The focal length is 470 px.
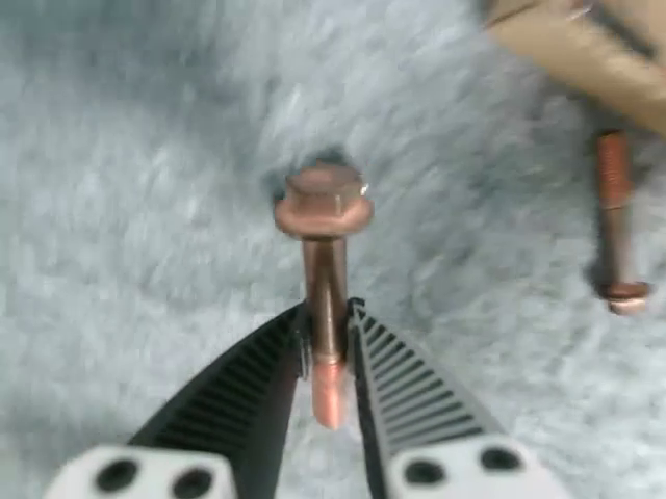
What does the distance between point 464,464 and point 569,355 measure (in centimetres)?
15.6

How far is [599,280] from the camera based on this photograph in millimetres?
197

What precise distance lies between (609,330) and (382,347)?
143 mm

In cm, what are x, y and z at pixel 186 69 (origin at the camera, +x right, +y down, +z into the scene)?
(-5.1, -6.4, 16.5)

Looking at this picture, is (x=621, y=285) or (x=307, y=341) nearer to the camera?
(x=307, y=341)

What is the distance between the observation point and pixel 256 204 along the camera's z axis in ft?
0.592

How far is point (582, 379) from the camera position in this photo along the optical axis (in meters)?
0.210

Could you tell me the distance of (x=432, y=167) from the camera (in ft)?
0.590

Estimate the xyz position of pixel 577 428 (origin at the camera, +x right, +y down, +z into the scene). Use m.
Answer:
(0.113, 0.082, 0.217)

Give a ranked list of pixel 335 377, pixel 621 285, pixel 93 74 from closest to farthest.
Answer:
pixel 335 377, pixel 93 74, pixel 621 285

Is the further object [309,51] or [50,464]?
[50,464]

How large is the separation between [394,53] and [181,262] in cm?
11.2

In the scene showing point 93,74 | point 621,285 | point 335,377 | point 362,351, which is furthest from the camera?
point 621,285

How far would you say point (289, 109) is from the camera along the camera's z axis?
171mm

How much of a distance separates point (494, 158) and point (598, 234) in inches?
2.17

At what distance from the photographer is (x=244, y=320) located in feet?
0.637

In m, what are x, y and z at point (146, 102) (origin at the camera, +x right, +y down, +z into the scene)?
(-0.066, -0.053, 0.168)

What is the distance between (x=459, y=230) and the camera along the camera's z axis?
188 millimetres

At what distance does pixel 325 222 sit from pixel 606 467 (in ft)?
0.671

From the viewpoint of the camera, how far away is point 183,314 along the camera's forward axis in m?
0.192

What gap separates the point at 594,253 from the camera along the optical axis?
193mm

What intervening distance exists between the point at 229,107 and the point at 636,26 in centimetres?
14.9

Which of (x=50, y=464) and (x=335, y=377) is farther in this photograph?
(x=50, y=464)
